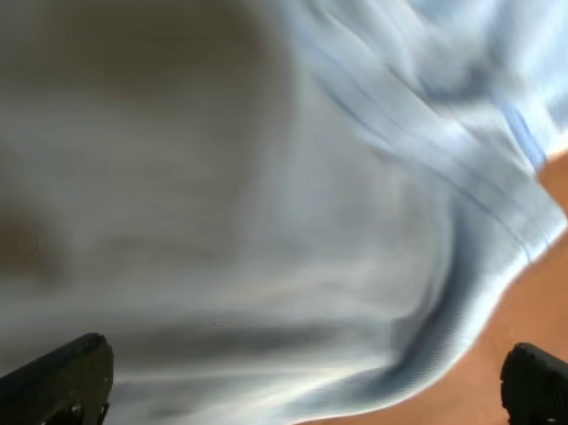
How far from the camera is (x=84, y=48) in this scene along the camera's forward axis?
0.114 metres

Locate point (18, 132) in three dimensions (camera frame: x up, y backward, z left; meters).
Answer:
(0.023, -0.122, 0.076)

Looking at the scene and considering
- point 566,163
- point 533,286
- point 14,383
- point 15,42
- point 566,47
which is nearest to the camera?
point 14,383

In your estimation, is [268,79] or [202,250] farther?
[202,250]

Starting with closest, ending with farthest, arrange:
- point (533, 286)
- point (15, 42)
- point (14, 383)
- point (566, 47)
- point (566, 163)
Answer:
1. point (14, 383)
2. point (15, 42)
3. point (566, 47)
4. point (566, 163)
5. point (533, 286)

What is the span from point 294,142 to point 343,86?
0.024m

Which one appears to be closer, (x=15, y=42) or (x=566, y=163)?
(x=15, y=42)

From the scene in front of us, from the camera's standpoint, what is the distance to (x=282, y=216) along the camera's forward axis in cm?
15.4

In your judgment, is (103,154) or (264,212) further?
(264,212)

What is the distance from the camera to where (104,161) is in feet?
0.431

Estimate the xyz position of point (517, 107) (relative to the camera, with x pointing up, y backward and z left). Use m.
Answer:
(0.038, -0.141, -0.083)

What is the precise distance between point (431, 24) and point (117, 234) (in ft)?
0.404

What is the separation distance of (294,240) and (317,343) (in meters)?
0.054

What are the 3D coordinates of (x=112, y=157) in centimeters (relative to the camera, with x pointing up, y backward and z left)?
(1.7, -13.1, 5.3)

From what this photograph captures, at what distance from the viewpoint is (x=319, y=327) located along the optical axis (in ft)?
0.595

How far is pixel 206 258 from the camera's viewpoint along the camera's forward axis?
156mm

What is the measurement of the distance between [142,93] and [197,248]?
0.188 ft

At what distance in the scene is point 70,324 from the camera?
6.17 inches

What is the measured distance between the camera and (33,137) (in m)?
0.124

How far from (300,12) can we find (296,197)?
0.202 feet

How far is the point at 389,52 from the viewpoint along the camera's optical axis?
12.7 cm

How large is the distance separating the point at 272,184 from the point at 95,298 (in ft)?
0.252

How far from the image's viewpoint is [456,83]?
13.5 cm
